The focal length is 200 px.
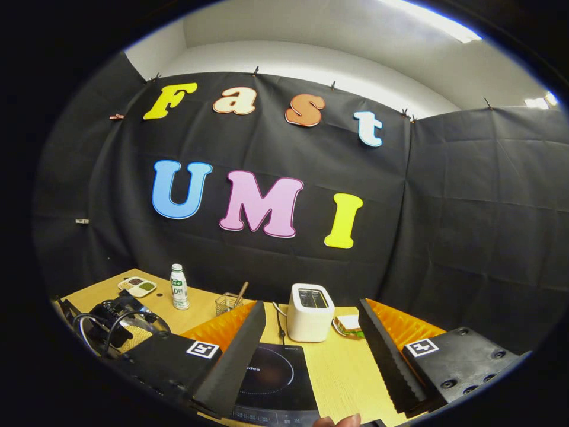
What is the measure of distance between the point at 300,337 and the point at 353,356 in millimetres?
180

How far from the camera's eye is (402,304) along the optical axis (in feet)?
2.576

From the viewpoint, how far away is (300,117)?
3.105 ft

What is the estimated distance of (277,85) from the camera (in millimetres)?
924

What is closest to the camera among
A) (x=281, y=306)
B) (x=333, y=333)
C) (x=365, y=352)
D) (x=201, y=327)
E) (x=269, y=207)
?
(x=201, y=327)

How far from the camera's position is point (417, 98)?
111.7 cm

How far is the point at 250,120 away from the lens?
0.918 metres

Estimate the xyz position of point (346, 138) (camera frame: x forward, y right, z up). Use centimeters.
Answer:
(95.8, 33.7, 48.8)

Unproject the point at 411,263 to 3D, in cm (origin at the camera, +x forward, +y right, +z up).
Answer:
(83.2, 68.0, -30.8)

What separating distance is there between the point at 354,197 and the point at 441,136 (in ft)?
2.432

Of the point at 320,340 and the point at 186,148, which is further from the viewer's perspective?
the point at 186,148

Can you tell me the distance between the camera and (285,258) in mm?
903

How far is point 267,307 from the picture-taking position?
0.708m

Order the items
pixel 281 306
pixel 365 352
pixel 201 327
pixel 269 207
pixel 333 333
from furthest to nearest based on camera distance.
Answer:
pixel 269 207, pixel 281 306, pixel 333 333, pixel 365 352, pixel 201 327

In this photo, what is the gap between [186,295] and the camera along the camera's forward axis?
1.844ft

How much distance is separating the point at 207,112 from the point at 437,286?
1.618 meters

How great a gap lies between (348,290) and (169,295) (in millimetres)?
910

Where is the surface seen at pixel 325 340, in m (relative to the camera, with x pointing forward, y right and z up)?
(0.482, 0.116, -0.472)

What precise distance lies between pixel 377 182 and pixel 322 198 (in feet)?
1.151

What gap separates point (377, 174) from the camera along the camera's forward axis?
3.156 feet

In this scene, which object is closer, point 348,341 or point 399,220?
point 348,341

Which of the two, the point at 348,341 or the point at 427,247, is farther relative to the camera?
the point at 427,247

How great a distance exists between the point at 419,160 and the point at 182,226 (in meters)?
1.412
